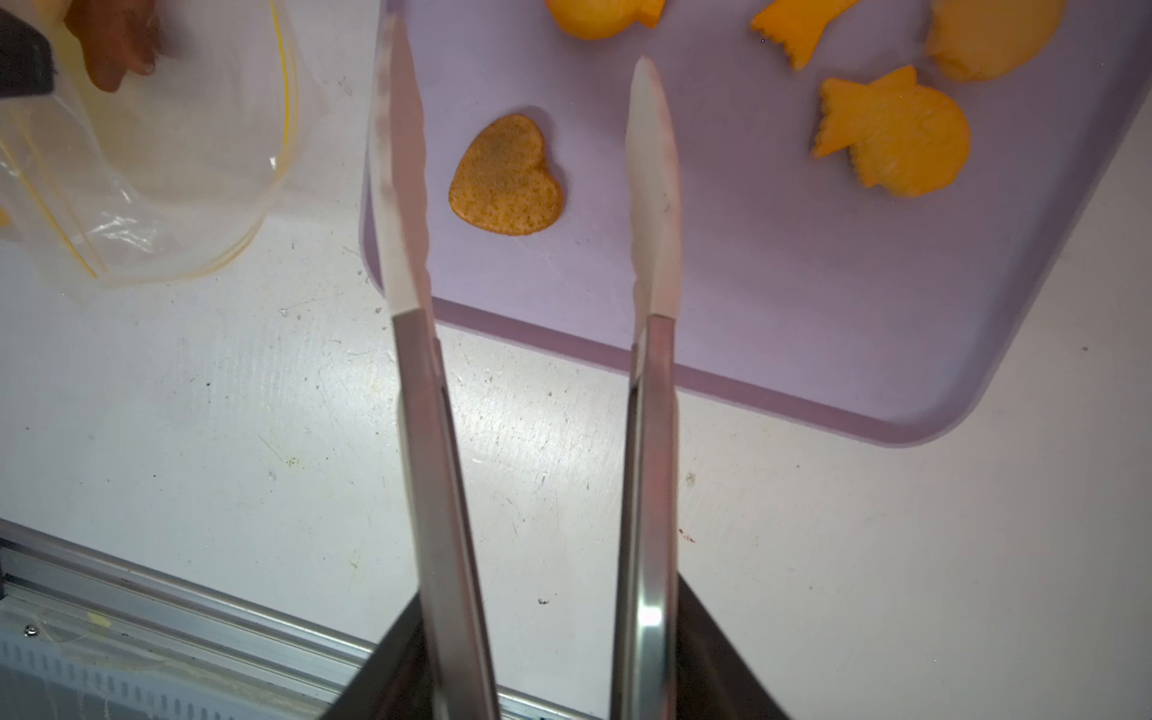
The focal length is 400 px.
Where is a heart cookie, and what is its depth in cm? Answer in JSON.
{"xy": [506, 176], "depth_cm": 19.3}
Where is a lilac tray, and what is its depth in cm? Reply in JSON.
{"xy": [810, 349], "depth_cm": 20.9}
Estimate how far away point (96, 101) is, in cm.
20.4
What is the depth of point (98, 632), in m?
0.297
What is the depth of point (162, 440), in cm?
25.4
